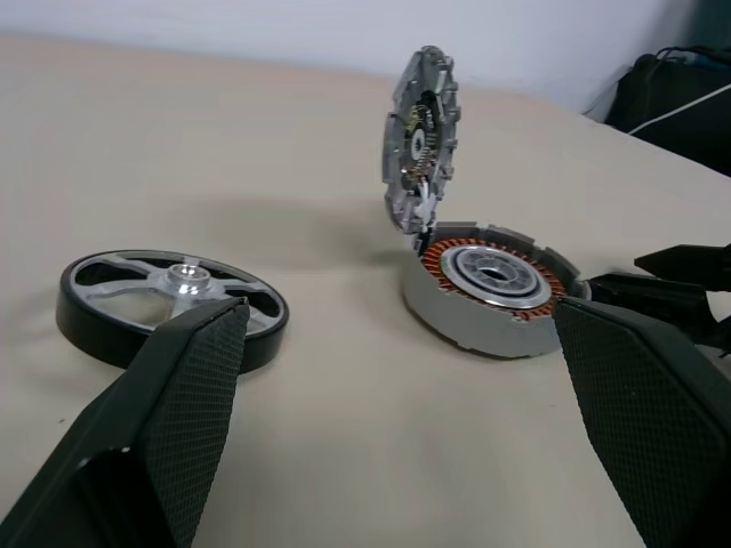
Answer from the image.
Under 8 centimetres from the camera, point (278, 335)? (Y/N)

N

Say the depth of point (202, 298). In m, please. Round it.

0.17 metres, roughly.

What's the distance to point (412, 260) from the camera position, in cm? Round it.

Point (412, 260) sits about 23 centimetres away.

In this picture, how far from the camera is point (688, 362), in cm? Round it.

About 7 centimetres.

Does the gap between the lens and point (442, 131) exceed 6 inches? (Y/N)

Y

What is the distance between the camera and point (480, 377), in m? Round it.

Depth: 0.20 metres.

